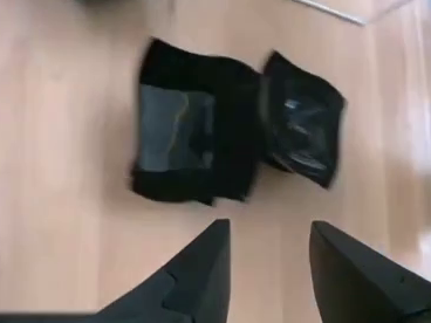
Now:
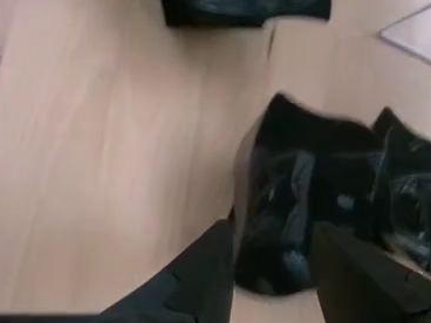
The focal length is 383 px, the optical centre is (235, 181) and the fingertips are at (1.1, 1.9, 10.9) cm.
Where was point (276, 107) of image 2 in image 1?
[154, 50]
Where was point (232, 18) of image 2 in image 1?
out of view
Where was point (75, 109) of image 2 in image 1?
out of view
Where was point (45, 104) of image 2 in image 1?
out of view
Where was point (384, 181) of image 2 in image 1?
[270, 111]
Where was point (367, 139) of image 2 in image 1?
[243, 74]
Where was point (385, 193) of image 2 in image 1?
[272, 120]
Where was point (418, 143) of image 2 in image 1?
[308, 79]
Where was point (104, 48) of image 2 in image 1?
[16, 21]
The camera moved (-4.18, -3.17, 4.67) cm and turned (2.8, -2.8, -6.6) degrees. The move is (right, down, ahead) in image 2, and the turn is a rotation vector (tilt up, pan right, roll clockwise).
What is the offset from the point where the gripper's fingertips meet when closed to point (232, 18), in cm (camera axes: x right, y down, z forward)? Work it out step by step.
In image 1: out of view, so can't triangulate
Depth by eye ≈ 17.1 cm
Right of the camera = (x - centre x) · depth / focal length = (232 - 235) · 17.1 / 383 = -0.1 cm
Down from the camera = (y - centre y) · depth / focal length = (18 - 181) · 17.1 / 383 = -7.3 cm
From the fingertips = (right, down, depth) - fingertips = (-0.1, -7.3, 17.1) - (1.1, 1.9, 10.9) = (-1.2, -9.2, 6.2) cm
Would the fingertips close on that exact spot? no
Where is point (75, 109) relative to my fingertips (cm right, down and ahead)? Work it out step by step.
In image 1: out of view, so can't triangulate
Depth by eye ≈ 17.2 cm
Right of the camera = (x - centre x) · depth / focal length = (75 - 235) · 17.2 / 383 = -7.2 cm
Down from the camera = (y - centre y) · depth / focal length = (109 - 181) · 17.2 / 383 = -3.2 cm
From the fingertips = (right, down, depth) - fingertips = (-7.2, -3.2, 17.2) - (1.1, 1.9, 10.9) = (-8.3, -5.1, 6.3) cm
Would the fingertips close on that exact spot? no
